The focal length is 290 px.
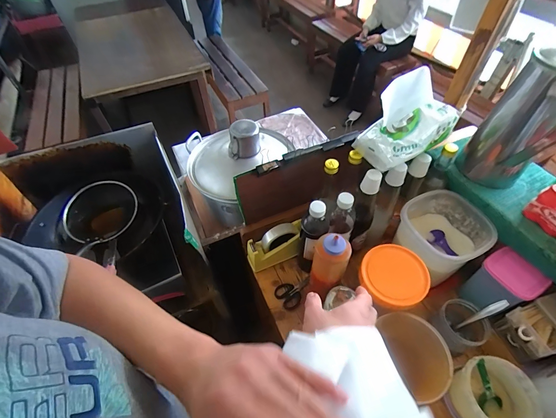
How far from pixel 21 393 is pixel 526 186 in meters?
0.847

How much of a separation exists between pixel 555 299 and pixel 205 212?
0.921 metres

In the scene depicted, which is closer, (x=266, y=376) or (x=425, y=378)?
(x=266, y=376)

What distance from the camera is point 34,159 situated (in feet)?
2.544

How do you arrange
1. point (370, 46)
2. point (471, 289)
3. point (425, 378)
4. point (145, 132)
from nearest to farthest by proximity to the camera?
point (425, 378)
point (471, 289)
point (145, 132)
point (370, 46)

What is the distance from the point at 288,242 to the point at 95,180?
59.6cm

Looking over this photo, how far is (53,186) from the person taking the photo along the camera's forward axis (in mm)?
825

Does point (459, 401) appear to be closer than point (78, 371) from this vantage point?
No

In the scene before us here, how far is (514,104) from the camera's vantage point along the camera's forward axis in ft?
1.788

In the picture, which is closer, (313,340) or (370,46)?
(313,340)

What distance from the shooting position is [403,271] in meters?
0.554

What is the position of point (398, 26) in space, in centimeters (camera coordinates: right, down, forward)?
(85.3, -128.8, 206.0)

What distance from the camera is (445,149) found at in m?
0.619

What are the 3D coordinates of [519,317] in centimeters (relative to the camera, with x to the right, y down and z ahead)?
(46.6, 21.0, 56.3)

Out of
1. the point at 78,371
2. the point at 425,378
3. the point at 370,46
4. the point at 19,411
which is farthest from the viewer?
the point at 370,46

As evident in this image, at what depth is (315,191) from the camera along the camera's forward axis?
0.708 metres

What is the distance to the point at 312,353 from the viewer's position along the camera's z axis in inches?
11.35

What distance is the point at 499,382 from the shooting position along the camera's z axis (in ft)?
1.830

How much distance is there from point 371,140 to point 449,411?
538mm

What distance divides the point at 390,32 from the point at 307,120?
1.382m

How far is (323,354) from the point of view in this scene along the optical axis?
285 mm

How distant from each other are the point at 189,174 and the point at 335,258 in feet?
1.643

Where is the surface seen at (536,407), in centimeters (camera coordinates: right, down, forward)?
(43.5, 33.3, 49.0)
